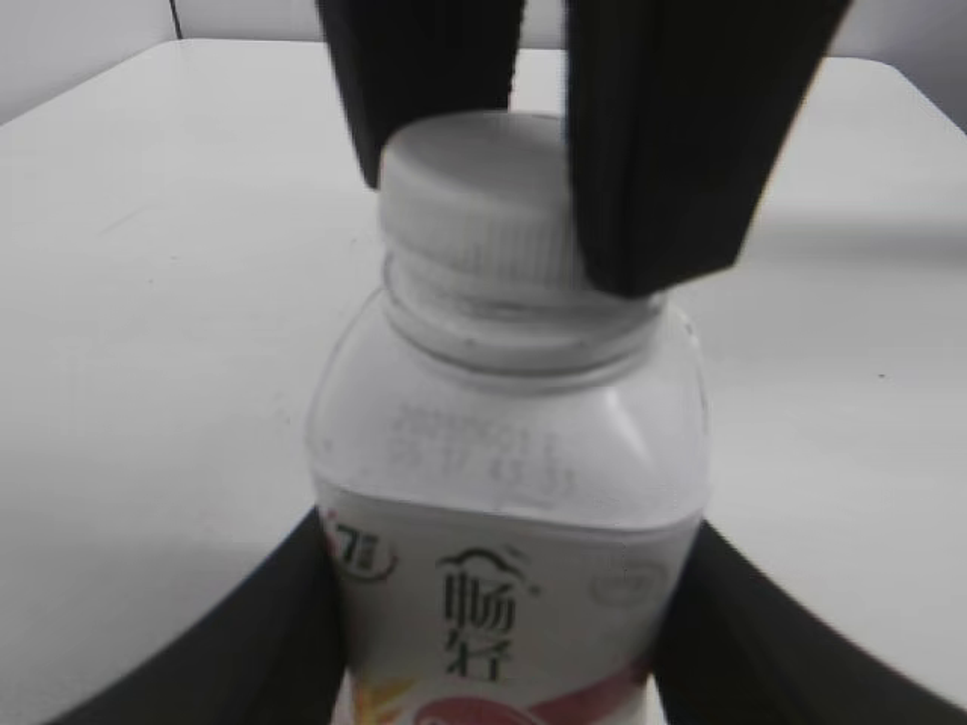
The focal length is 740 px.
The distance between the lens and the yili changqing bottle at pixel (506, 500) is 8.8 cm.
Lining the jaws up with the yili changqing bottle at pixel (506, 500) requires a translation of 0.0 cm to the right and 2.7 cm up.
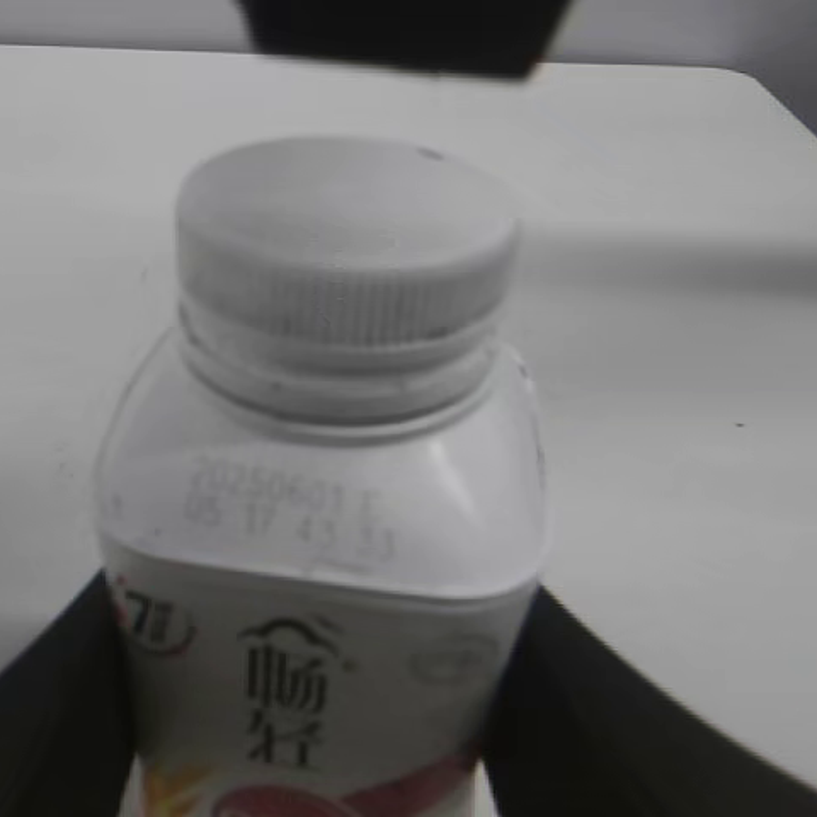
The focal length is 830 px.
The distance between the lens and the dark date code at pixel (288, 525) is 8.8 cm.
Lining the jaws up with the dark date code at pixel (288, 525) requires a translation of 0.3 cm to the left and 3.0 cm up.
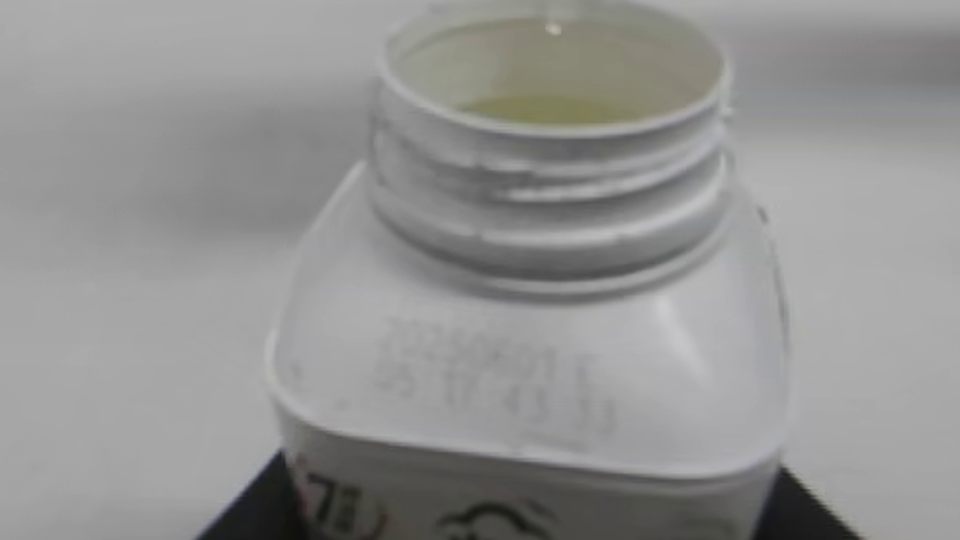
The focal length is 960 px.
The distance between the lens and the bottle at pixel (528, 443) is 8.6 cm.
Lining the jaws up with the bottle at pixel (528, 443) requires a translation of 0.0 cm to the right and 2.7 cm up.
